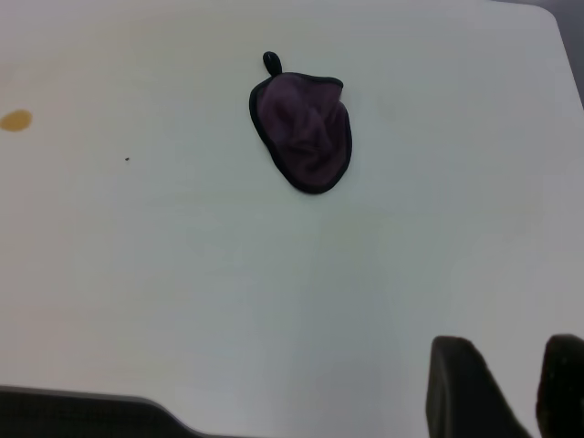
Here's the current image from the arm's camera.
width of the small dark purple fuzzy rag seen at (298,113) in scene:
125 millimeters.
